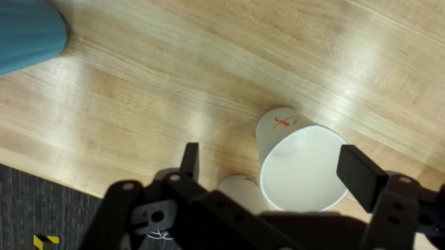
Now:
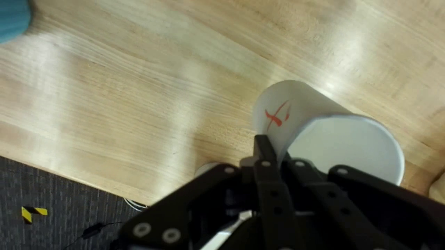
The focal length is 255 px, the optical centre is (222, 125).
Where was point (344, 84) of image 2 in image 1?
[364, 92]
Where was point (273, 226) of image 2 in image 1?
on the gripper
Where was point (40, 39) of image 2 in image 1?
[74, 59]
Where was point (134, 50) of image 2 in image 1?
[160, 66]
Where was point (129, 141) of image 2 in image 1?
[153, 154]
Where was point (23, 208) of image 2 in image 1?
[35, 236]
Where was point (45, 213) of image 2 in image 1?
[57, 241]
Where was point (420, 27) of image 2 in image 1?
[435, 33]
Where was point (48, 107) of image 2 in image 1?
[77, 123]
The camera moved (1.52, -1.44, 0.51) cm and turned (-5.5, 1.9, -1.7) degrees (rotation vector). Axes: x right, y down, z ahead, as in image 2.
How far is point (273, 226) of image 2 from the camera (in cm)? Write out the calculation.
In image 1: it moves with the camera, so can't triangulate
Estimated depth ≈ 7.7 cm
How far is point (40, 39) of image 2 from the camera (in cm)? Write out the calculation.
In image 1: (74, 59)
Lens distortion: small
Without the rotation = (74, 59) rotated by (5.5, -1.9, 1.7) degrees = (60, 26)
Disparity in x = 60 - 40 = 20 px
Pixels from centre = 60 - 222 = -162 px
Depth = (focal length × move right - pixels from centre × move ahead) / disparity = (255 × 1.52 - (-162) × 0.51) / 20 = (387.6 - (-82.62)) / 20 = 470.22 / 20 = 23.5 cm
